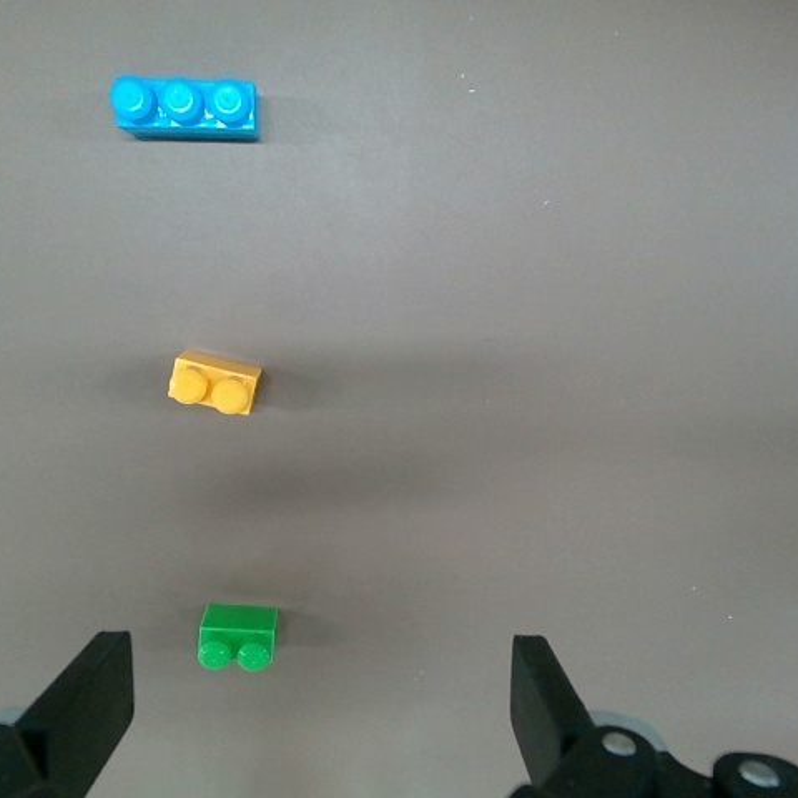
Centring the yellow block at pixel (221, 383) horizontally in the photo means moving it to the right.
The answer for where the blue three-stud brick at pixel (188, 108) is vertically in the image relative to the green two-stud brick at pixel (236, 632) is up.
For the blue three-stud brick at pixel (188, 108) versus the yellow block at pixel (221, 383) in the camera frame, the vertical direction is up.
